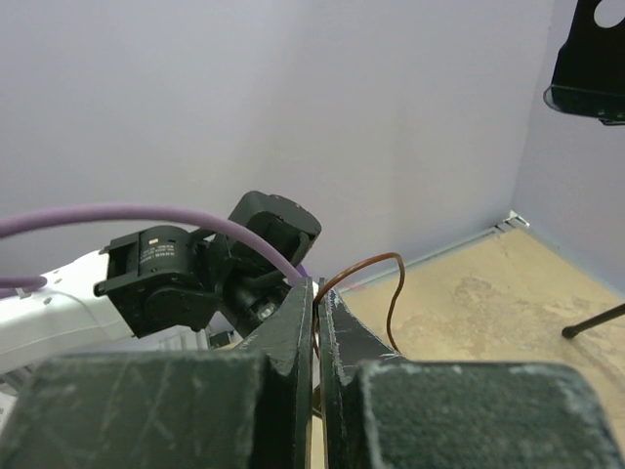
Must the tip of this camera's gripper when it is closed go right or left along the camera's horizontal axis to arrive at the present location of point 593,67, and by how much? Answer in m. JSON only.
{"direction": "right", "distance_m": 0.231}

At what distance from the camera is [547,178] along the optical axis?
780 millimetres

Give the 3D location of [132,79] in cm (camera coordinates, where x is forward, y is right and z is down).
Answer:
(49.1, -24.3, -20.8)

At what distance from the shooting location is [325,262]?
31.07 inches

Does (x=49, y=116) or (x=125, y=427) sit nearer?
(x=125, y=427)

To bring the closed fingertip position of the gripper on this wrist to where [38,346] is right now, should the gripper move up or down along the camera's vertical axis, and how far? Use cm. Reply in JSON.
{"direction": "down", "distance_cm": 6.1}

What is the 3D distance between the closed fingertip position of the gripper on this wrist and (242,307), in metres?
0.190

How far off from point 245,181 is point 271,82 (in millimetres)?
159

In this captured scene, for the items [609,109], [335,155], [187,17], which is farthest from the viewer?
[335,155]

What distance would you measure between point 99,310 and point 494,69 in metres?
0.716

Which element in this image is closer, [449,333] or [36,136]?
[36,136]

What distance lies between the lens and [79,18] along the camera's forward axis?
17.34 inches

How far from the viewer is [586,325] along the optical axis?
0.574 meters

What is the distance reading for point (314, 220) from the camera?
0.339 metres

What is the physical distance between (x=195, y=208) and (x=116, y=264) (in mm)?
328

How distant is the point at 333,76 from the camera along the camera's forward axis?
23.01 inches

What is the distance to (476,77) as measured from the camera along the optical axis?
2.217 feet

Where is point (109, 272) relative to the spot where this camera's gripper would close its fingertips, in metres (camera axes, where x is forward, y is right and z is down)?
(0.144, -0.161, 0.006)

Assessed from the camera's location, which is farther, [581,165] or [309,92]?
[581,165]

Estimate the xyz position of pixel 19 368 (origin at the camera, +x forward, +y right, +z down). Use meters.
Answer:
(0.320, -0.254, 0.108)

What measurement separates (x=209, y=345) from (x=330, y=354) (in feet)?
2.385

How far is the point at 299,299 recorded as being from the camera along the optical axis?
115 mm

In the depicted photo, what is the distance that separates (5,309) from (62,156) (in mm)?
315

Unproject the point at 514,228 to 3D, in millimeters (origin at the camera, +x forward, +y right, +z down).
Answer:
(859, 436, -28)

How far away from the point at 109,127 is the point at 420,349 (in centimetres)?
58.4

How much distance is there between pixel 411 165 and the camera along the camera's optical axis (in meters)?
0.732

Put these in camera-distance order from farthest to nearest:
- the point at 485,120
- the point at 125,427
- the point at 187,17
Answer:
the point at 485,120, the point at 187,17, the point at 125,427
